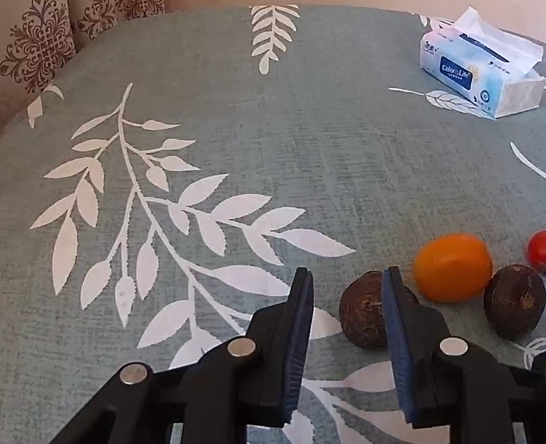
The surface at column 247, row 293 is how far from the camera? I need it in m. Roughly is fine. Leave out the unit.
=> 0.19
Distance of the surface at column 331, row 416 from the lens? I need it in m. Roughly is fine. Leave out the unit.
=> 0.14
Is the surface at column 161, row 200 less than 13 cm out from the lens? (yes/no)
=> No
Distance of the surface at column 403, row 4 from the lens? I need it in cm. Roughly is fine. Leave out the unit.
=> 92
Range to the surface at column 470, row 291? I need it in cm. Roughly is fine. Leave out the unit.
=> 16
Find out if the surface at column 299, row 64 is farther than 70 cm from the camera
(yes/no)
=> No
